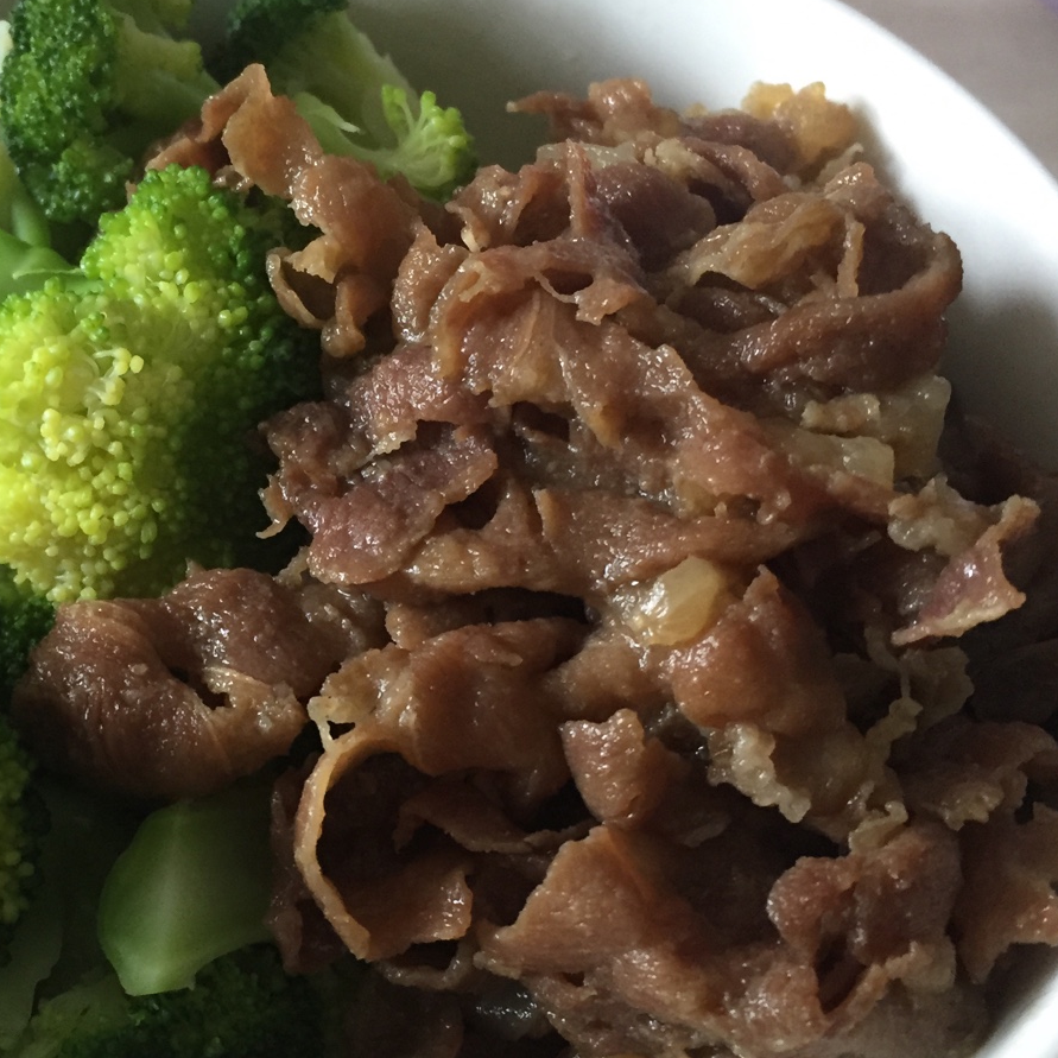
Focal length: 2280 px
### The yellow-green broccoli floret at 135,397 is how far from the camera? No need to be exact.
24 cm

